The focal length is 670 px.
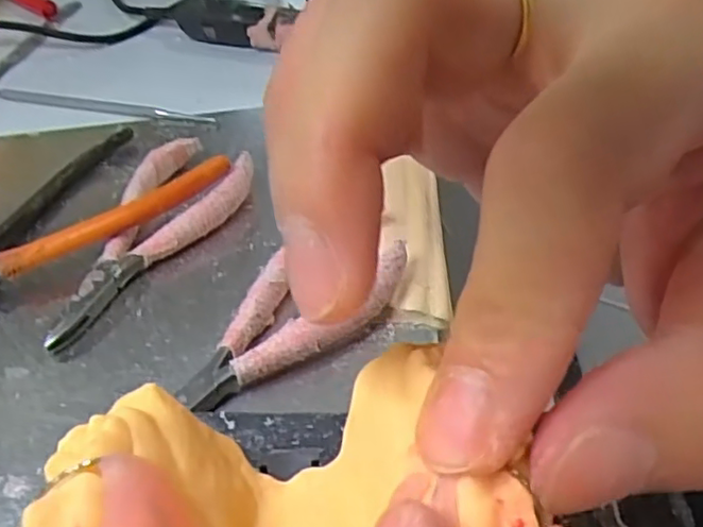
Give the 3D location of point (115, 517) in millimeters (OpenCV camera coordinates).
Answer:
(-30, 32, 84)

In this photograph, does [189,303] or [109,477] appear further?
[189,303]

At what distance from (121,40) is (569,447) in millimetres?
429

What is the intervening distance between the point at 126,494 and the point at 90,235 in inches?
8.54

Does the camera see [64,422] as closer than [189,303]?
Yes

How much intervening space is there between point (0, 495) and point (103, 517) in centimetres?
16.2

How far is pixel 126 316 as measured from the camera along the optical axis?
273 millimetres

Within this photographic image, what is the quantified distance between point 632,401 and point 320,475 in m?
0.049

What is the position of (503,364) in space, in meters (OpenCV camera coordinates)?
(0.019, 0.013, 0.086)

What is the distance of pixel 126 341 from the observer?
0.262 meters

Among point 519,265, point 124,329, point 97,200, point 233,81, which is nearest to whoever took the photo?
point 519,265

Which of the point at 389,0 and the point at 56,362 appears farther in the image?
the point at 56,362

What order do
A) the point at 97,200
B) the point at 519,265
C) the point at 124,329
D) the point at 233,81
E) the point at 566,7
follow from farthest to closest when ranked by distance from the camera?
the point at 233,81 > the point at 97,200 > the point at 124,329 > the point at 566,7 > the point at 519,265

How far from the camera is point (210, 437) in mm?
106

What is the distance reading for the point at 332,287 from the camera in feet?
0.286

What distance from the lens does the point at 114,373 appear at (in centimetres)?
25.2

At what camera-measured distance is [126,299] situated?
27.9 centimetres

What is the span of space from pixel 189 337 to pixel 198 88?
220mm

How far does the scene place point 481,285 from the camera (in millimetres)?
90

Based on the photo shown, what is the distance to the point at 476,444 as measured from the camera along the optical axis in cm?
8.5

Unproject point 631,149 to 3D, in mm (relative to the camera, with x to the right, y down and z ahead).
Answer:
(36, -15, 86)

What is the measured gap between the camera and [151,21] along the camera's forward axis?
44.2 cm
